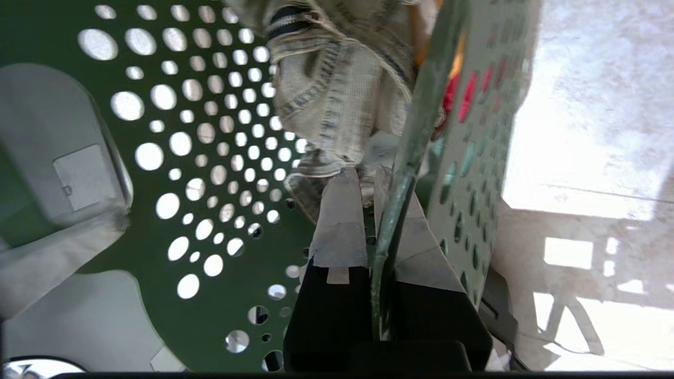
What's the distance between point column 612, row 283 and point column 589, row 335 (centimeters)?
11.5

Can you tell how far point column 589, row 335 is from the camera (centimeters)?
59.7

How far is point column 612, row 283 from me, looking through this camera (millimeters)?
551

